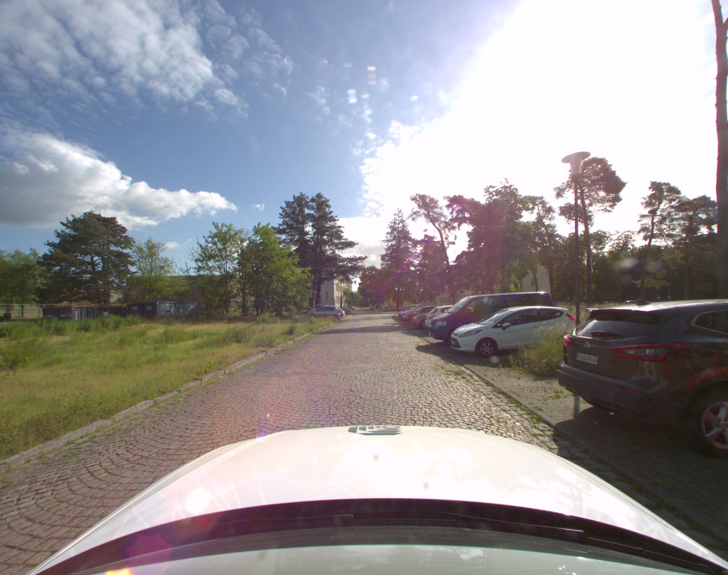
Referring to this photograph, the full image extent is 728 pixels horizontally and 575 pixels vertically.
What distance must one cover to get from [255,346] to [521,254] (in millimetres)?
41849

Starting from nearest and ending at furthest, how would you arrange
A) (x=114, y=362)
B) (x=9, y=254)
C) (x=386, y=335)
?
(x=114, y=362) → (x=386, y=335) → (x=9, y=254)

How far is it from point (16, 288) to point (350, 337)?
7682cm

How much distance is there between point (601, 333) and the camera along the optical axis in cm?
392

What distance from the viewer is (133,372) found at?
738cm

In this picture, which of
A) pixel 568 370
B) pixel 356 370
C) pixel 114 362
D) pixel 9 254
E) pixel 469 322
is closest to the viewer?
pixel 568 370

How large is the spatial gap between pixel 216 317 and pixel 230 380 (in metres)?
26.8

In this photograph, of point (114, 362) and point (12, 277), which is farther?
point (12, 277)

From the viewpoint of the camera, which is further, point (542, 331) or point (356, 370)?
point (542, 331)

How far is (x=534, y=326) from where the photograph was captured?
959 centimetres

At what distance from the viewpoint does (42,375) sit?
708 centimetres

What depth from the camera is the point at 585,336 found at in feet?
13.5

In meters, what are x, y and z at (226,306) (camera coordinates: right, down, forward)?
(-13.32, 1.85, 31.35)

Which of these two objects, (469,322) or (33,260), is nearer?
(469,322)

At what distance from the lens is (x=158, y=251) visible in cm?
5892

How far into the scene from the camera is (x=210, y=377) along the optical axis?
7190mm

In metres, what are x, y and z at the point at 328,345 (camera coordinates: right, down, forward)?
(-1.38, 2.22, 12.32)

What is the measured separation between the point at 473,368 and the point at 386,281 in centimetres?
6980

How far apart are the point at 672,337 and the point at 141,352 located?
12170 mm

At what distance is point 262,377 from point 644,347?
21.3 ft

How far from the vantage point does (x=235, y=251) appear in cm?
3202

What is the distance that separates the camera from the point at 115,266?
56769 millimetres

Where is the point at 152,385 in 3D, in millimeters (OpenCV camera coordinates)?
(-3844, 1763, 5833)
